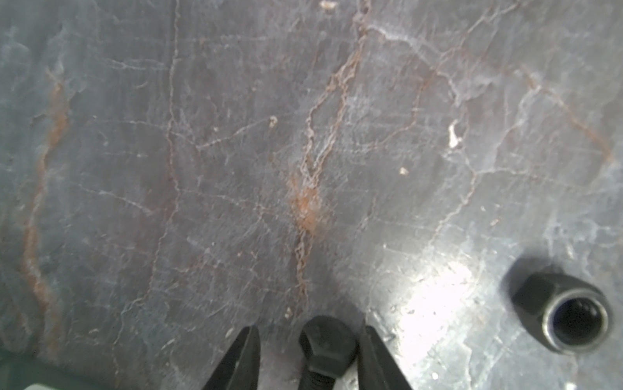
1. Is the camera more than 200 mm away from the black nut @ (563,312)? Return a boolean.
False
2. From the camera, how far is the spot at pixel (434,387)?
98 mm.
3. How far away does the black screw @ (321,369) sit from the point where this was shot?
82 mm.
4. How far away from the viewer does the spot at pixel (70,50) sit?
95 mm.
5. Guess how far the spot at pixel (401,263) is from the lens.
95 mm.
